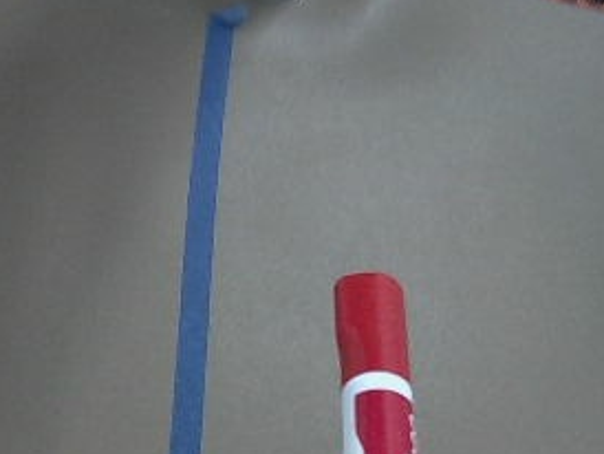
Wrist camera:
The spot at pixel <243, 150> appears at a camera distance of 376 millimeters.
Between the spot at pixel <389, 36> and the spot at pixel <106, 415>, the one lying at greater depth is the spot at pixel <389, 36>.
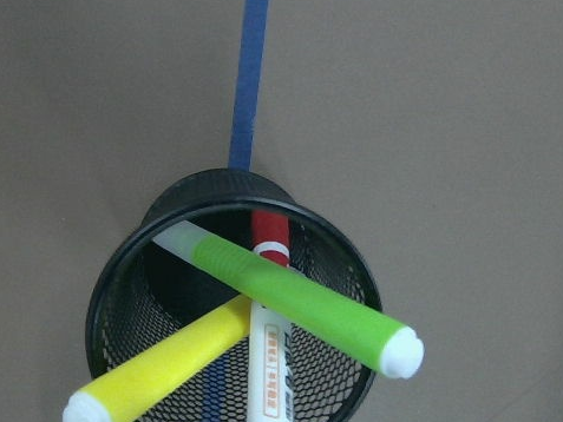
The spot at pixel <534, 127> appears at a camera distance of 267 millimeters.
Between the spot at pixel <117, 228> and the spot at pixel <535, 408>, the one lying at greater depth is the spot at pixel <535, 408>.
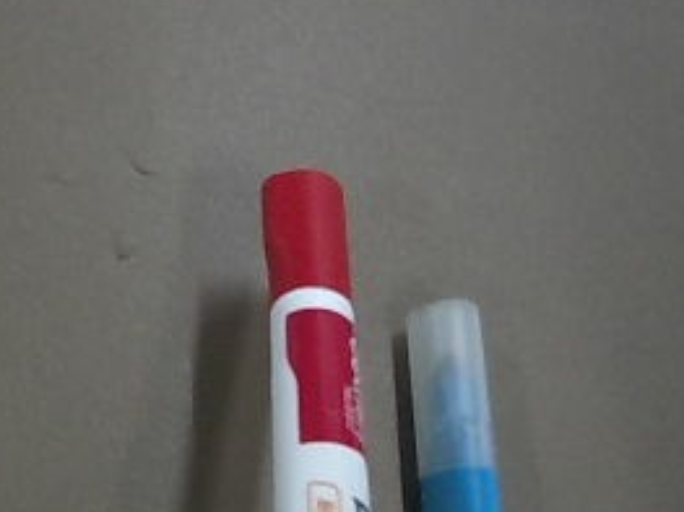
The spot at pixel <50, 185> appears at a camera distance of 242 millimeters.
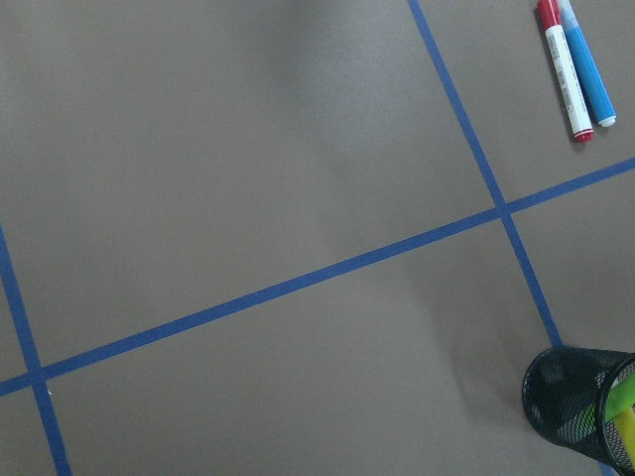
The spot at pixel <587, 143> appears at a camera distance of 432 millimeters.
